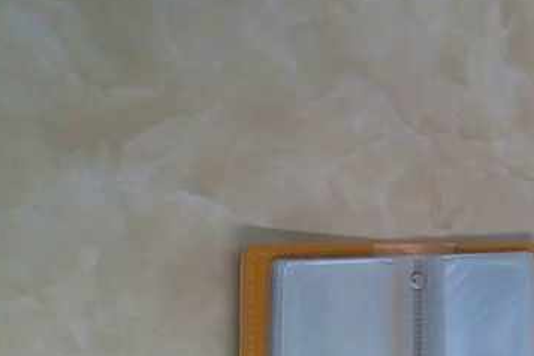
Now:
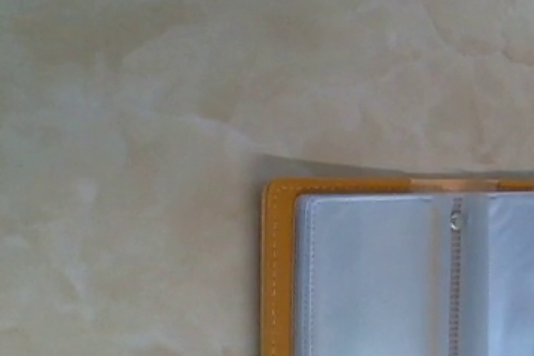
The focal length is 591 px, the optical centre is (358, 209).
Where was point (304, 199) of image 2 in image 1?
[277, 264]
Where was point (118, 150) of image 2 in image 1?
[118, 223]
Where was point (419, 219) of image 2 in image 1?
[382, 279]
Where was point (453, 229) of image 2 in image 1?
[415, 288]
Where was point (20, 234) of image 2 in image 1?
[32, 296]
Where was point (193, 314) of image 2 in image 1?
out of view
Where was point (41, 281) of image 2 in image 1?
[48, 337]
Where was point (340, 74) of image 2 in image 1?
[311, 154]
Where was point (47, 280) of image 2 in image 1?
[53, 336]
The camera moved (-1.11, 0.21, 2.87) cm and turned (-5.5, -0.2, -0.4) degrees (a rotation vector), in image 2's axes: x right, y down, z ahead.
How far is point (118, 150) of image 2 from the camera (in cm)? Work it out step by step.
Match in image 1: (118, 223)
Lens distortion: small
Without the rotation = (118, 223) rotated by (5.5, 0.2, 0.4) degrees = (120, 165)
Shift in y = 165 - 150 = 15 px
Pixels from centre = 165 - 209 = -44 px
Depth = (focal length * move down - pixels from centre * move ahead) / shift = (591 * 0.21 - (-44) * 2.87) / 15 = (124.11 - (-126.28)) / 15 = 250.39 / 15 = 16.7 cm
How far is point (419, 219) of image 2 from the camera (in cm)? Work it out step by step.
Match in image 1: (382, 279)
Lens distortion: small
Without the rotation = (382, 279) rotated by (5.5, 0.2, 0.4) degrees = (384, 222)
Shift in x = 384 - 419 = -35 px
Pixels from centre = 384 - 358 = 26 px
Depth = (focal length * move right - pixels from centre * move ahead) / shift = (591 * (-1.11) - 26 * 2.87) / (-35) = (-656.01 - 74.62) / (-35) = -730.63 / (-35) = 20.9 cm
